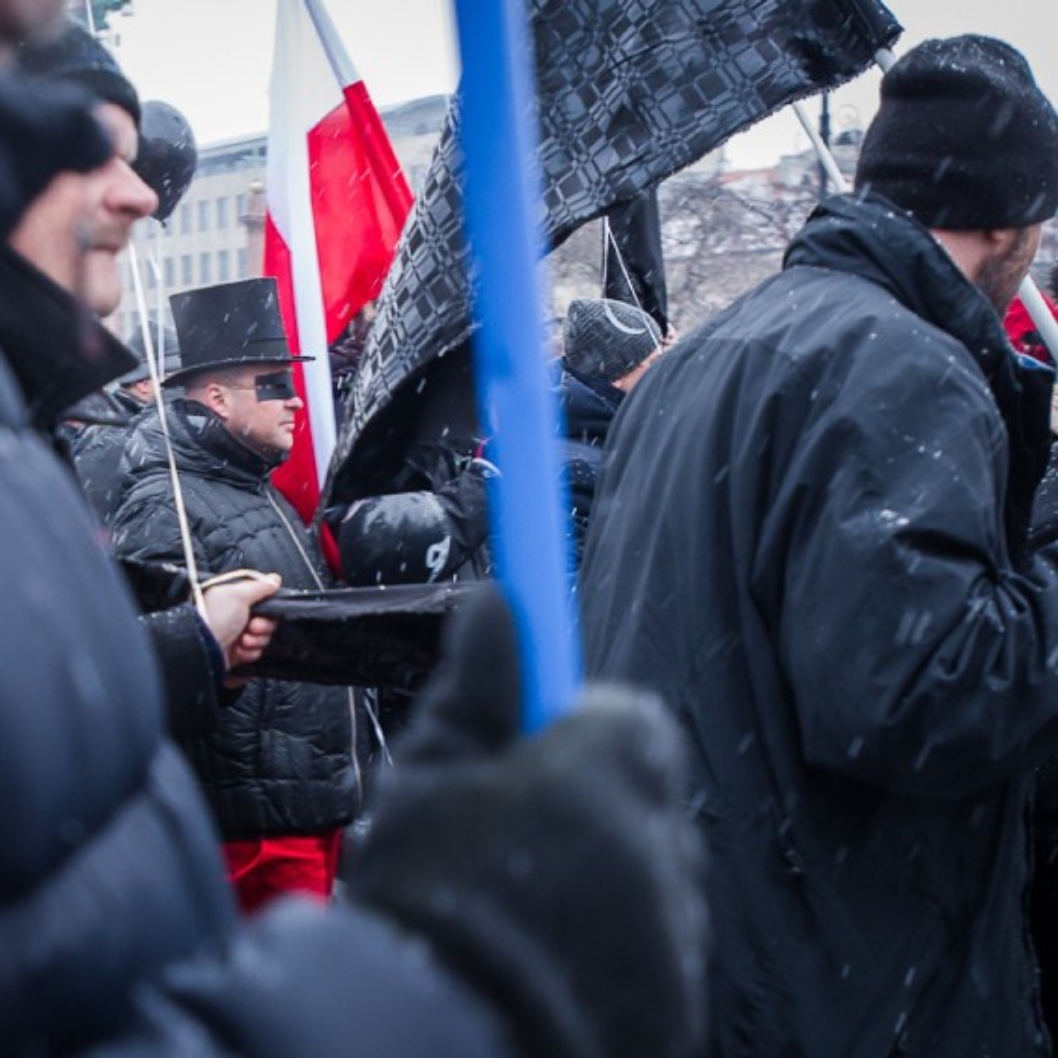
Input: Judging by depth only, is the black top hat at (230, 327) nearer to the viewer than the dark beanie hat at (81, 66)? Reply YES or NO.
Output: NO
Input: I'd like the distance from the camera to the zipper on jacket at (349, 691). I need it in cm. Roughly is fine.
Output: 432 centimeters from the camera.
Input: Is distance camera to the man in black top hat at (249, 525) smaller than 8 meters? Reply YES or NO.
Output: YES
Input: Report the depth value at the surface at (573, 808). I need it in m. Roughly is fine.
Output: The depth is 2.14 meters.
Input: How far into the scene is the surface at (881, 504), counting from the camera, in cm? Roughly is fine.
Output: The depth is 291 centimeters.
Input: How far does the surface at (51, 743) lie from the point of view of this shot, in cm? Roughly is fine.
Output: It's 212 centimeters away.
